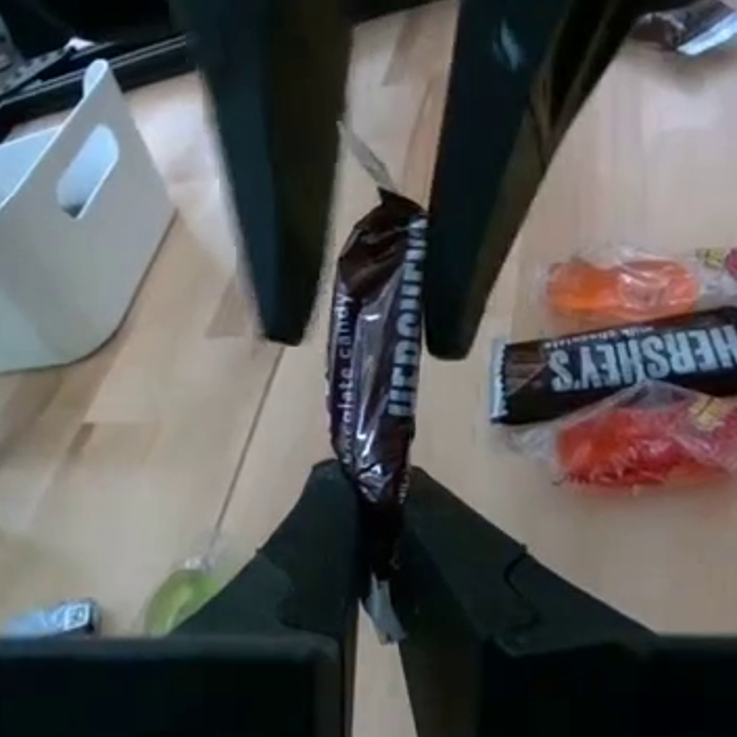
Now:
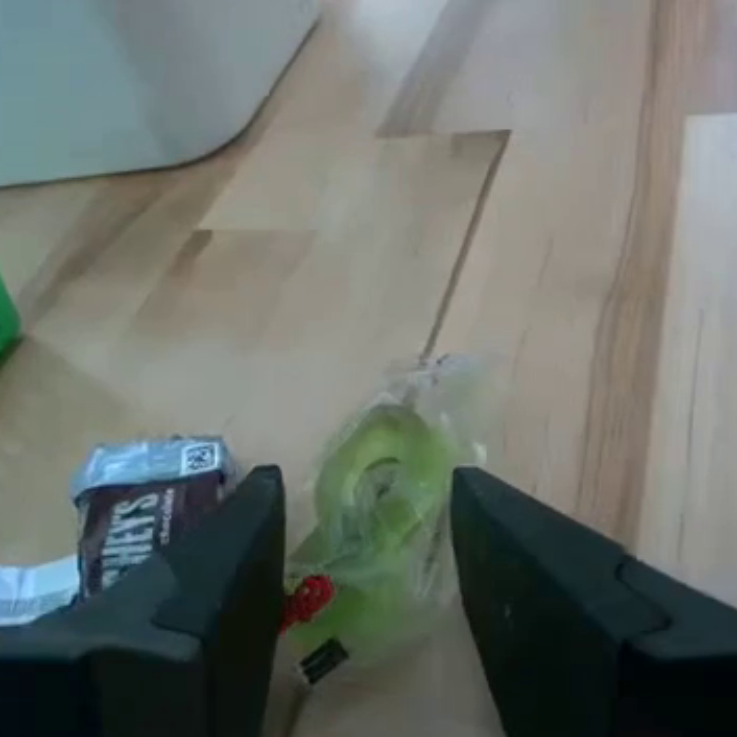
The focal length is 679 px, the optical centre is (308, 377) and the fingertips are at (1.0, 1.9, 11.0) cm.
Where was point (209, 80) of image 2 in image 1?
[78, 305]
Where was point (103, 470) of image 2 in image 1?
[17, 630]
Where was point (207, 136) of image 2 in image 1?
[85, 342]
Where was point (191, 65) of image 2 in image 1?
[65, 301]
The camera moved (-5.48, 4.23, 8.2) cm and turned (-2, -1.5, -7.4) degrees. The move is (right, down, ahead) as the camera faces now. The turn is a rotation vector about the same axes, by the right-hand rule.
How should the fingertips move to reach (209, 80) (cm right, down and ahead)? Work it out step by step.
Same point in image 1: (78, 305)
Lens distortion: small
With the camera's turn undone = (78, 305) rotated by (2, 1.5, 7.4) degrees = (109, 254)
Disparity in y = 254 − 80 = 174 px
Pixels from centre = 254 − 377 = -123 px
Depth = (focal length × move down − pixels from centre × move ahead) / disparity = (679 × 4.23 − (-123) × 8.2) / 174 = (2872.17 − (-1008.6)) / 174 = 3880.77 / 174 = 22.3 cm
Right of the camera = (x − centre x) × depth / focal length = (209 − 308) × 22.3 / 679 = -3.3 cm
Down from the camera = (y − centre y) × depth / focal length = (80 − 377) × 22.3 / 679 = -9.8 cm
Offset = (right, down, depth) − fingertips = (-3.3, -9.8, 22.3) − (1.0, 1.9, 11.0) = (-4.3, -11.7, 11.3) cm
Would closing now pinch that exact spot? no
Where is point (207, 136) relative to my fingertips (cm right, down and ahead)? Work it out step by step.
Same point in image 1: (85, 342)
Lens distortion: small
With the camera's turn undone = (85, 342) rotated by (2, 1.5, 7.4) degrees = (112, 291)
Disparity in y = 291 − 136 = 155 px
Pixels from centre = 291 − 377 = -86 px
Depth = (focal length × move down − pixels from centre × move ahead) / disparity = (679 × 4.23 − (-86) × 8.2) / 155 = (2872.17 − (-705.2)) / 155 = 3577.37 / 155 = 23.1 cm
Right of the camera = (x − centre x) × depth / focal length = (207 − 308) × 23.1 / 679 = -3.4 cm
Down from the camera = (y − centre y) × depth / focal length = (136 − 377) × 23.1 / 679 = -8.2 cm
Offset = (right, down, depth) − fingertips = (-3.4, -8.2, 23.1) − (1.0, 1.9, 11.0) = (-4.4, -10.1, 12.1) cm
Would closing now pinch that exact spot? no
